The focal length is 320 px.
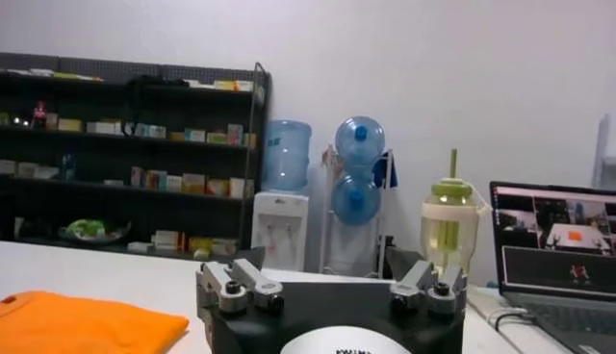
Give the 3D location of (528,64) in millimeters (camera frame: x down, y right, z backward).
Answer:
(-738, 1381, -1984)

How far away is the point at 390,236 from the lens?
6.720 ft

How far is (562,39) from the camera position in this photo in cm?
196.7

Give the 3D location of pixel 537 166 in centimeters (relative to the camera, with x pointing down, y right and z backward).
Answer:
(-9.4, 145.2, -200.8)

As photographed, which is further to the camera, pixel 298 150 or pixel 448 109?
pixel 448 109

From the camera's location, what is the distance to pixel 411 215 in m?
2.061

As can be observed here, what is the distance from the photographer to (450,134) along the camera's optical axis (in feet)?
6.658

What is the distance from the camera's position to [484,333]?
0.503m

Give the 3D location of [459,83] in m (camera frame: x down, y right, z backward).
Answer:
(-0.629, 0.952, -2.013)

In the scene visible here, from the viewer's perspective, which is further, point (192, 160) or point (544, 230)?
point (192, 160)

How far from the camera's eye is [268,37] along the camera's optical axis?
2072mm

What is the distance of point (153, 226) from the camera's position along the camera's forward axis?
83.10 inches

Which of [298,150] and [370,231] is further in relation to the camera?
[370,231]

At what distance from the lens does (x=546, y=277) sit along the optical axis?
25.45 inches

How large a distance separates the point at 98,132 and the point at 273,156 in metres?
1.147

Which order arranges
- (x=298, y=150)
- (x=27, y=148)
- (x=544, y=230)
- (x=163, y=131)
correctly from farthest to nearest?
(x=27, y=148) > (x=163, y=131) > (x=298, y=150) > (x=544, y=230)

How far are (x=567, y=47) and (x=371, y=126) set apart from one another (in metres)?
1.453

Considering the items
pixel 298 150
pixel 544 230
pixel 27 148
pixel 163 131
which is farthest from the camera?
pixel 27 148

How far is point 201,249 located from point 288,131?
2.907 ft

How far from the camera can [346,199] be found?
5.380 ft

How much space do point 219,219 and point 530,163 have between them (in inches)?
80.48

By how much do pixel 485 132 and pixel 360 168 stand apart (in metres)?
0.909

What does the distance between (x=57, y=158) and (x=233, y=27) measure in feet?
4.954
